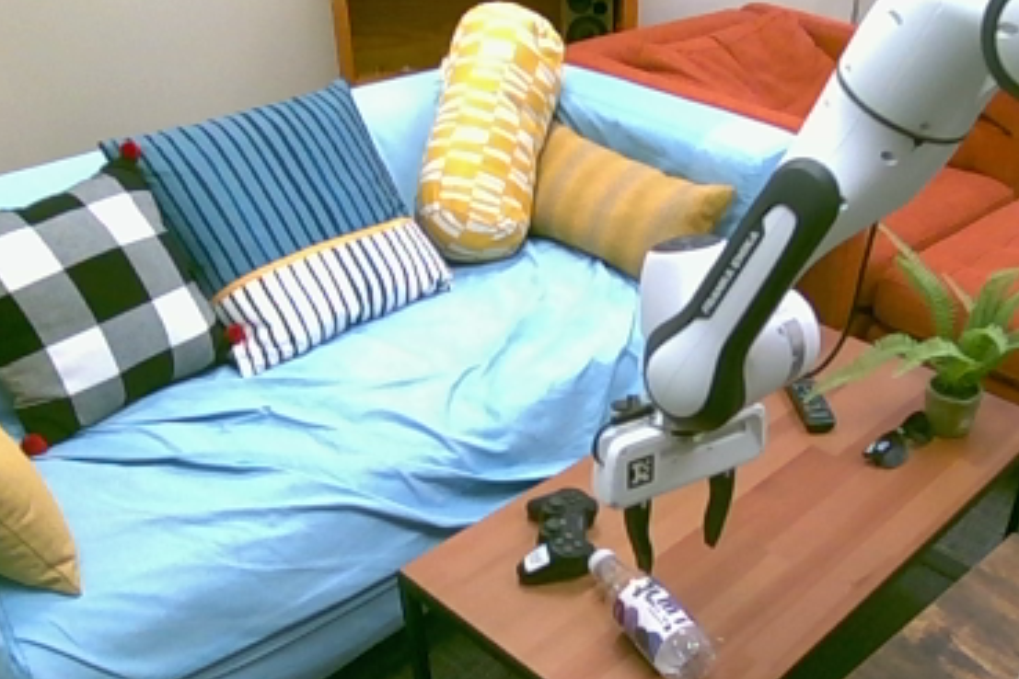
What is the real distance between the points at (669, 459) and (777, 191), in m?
0.345
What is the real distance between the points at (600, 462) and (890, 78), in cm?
45.7
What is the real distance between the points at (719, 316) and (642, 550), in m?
0.345
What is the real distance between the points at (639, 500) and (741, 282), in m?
0.312
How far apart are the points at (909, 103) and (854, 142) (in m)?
0.048
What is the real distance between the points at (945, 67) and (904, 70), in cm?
2.7
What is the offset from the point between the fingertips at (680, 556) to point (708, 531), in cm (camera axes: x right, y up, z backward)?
3.1, 2.5, -1.5
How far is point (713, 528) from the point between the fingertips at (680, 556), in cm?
4.7
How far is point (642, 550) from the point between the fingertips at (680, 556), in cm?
5.9
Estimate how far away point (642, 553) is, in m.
1.143
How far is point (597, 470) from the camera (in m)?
1.073
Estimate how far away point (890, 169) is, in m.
0.797
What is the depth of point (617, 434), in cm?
105.6
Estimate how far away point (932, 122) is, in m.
0.771
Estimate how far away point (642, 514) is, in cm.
110.7
